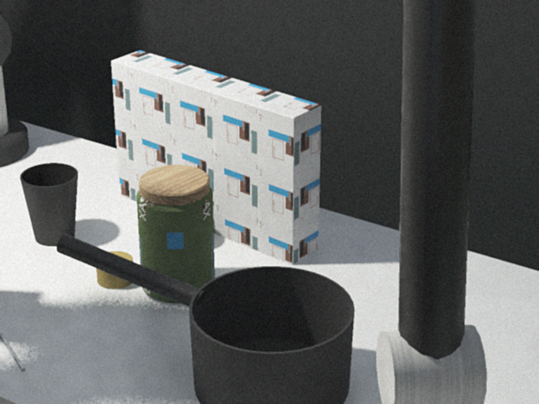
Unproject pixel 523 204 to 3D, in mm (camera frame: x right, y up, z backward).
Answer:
(364, -3, -1700)

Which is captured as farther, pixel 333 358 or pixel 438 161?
pixel 333 358

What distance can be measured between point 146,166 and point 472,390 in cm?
67.4

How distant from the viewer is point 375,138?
5.902 ft

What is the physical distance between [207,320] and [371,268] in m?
0.284

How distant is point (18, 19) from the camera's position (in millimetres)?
2129

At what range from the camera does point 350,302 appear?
1.225 metres

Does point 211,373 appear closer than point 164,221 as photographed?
Yes

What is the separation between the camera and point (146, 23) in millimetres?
1964

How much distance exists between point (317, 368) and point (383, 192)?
0.698 m

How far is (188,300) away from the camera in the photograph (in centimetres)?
124.5

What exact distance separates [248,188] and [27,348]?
1.134ft

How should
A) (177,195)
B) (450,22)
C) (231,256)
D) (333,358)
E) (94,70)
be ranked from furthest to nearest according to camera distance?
(94,70) > (231,256) > (177,195) > (333,358) > (450,22)

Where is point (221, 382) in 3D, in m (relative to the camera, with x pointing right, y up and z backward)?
(-0.047, -0.179, -1.178)

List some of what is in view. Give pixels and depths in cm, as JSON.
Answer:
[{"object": "cup", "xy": [50, 200], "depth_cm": 148.9}]

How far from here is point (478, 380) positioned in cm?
106.1

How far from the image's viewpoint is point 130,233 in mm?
1559

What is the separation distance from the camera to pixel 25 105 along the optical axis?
2.207 metres
